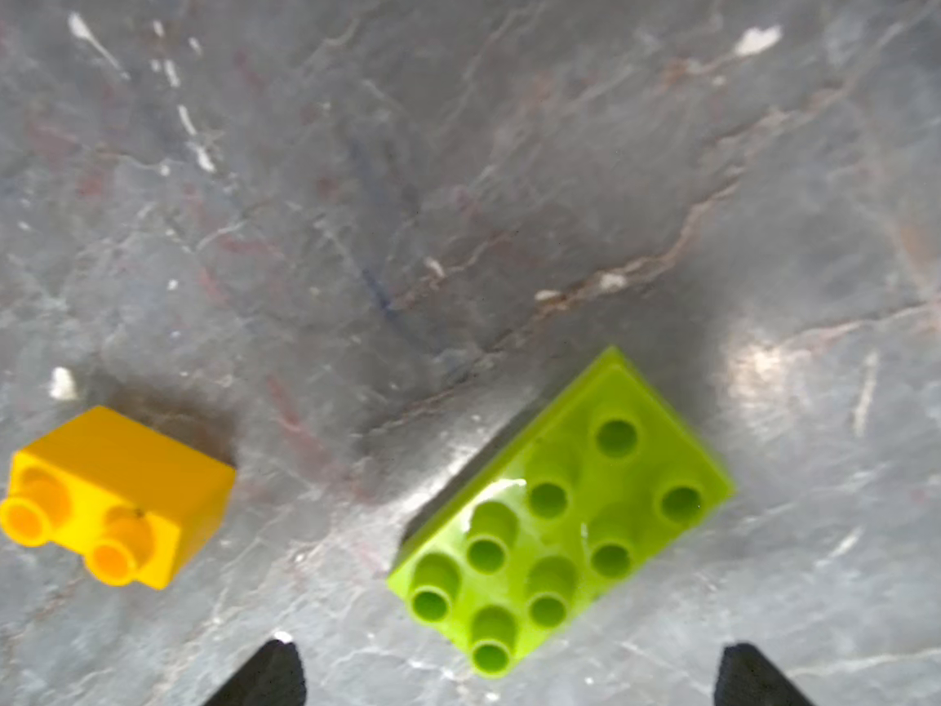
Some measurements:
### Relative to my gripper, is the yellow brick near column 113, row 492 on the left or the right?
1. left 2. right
1

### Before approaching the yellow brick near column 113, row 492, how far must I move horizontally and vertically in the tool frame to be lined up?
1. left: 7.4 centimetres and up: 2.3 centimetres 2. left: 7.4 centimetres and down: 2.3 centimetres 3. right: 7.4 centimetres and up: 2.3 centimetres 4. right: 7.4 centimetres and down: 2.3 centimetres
1

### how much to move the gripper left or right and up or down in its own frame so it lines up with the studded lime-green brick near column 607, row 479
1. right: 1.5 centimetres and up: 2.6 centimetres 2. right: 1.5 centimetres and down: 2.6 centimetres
1

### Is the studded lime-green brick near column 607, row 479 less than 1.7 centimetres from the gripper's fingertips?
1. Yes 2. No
2

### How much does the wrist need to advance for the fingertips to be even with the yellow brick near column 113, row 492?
1.5 centimetres

